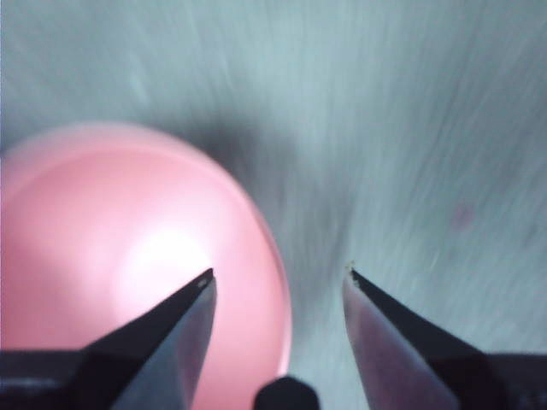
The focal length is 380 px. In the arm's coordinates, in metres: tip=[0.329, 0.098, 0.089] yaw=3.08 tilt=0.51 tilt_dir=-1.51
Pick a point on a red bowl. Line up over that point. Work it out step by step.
Red bowl: pixel (110, 256)
Going straight down, the gripper lands at: (289, 269)
Offset right in the image: about -0.101 m
Offset up in the image: about 0.006 m
Image right, in the arm's axes = (cos(yaw), sin(yaw)) = (cos(3.08), sin(3.08)) = (-0.998, 0.062)
Image up, in the arm's axes = (-sin(yaw), cos(yaw)) = (-0.062, -0.998)
Move = offset right * image right + offset up * image up = -0.101 * (-0.998, 0.062) + 0.006 * (-0.062, -0.998) = (0.100, -0.012) m
Goal = tip + move = (0.329, 0.098) + (0.100, -0.012) = (0.429, 0.086) m
Length of the move = sqrt(0.100^2 + (-0.012)^2) = 0.101 m
Already lined up (within 0.02 m)? 0.101 >= 0.02, so no
